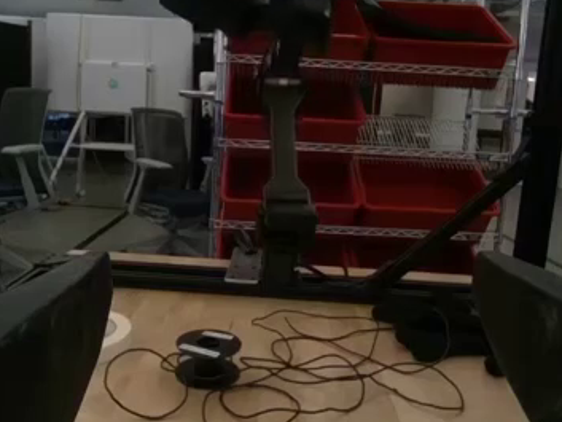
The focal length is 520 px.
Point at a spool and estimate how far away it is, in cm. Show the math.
Position in the image: (207, 371)
Opposite edges: (206, 389), (210, 330)
Span in the image = sqrt((210 - 206)^2 + (389 - 330)^2) = 59 px
Real span ≈ 5.7 cm
Distance from the camera = focal length * real span / span in the image = 520 * 5.7 / 59 = 50.2 cm
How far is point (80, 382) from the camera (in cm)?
9.1
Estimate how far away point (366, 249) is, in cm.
204.9
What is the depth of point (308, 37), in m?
0.621
